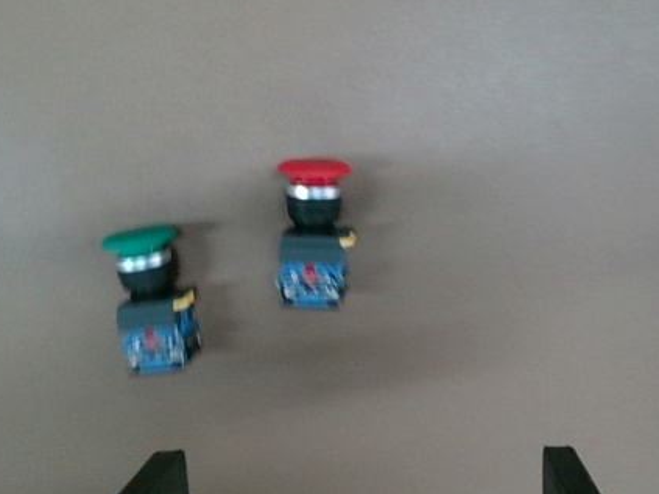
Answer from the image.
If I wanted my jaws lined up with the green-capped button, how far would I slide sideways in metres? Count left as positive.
0.132
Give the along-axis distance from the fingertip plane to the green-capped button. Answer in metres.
0.175
